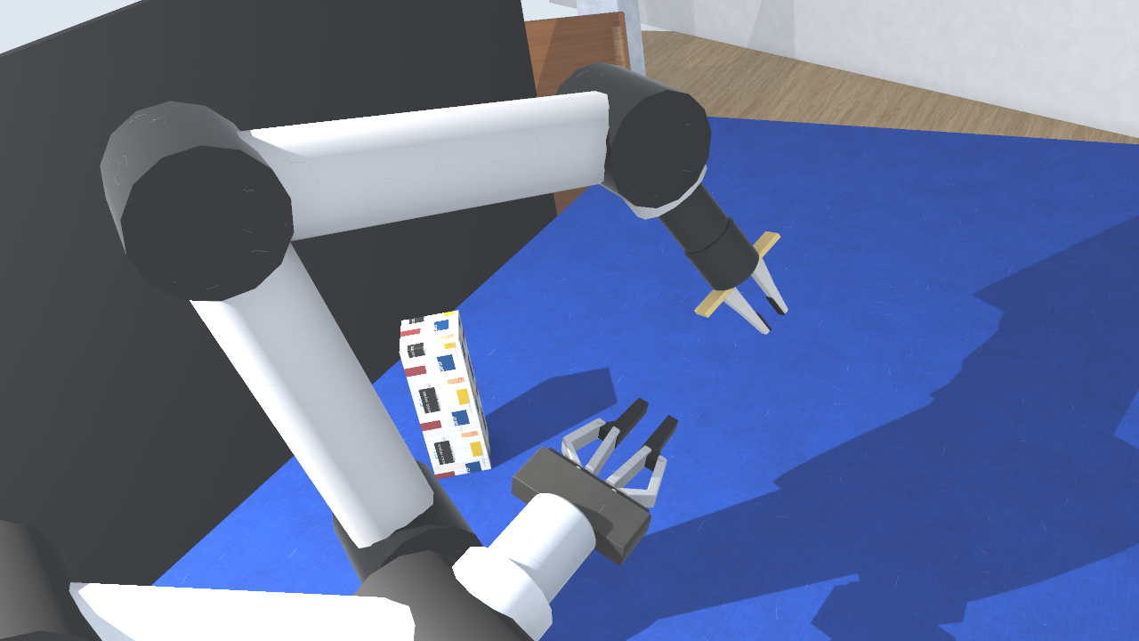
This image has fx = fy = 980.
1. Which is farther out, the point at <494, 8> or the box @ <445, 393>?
Looking at the point at <494, 8> and the box @ <445, 393>, the one further back is the point at <494, 8>.
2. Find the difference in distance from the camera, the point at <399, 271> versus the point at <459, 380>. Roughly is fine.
The additional distance from the camera to the point at <399, 271>, beyond the point at <459, 380>, is 79 cm.
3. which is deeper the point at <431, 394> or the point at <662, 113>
Between the point at <431, 394> and the point at <662, 113>, the more distant from the lens is the point at <431, 394>.
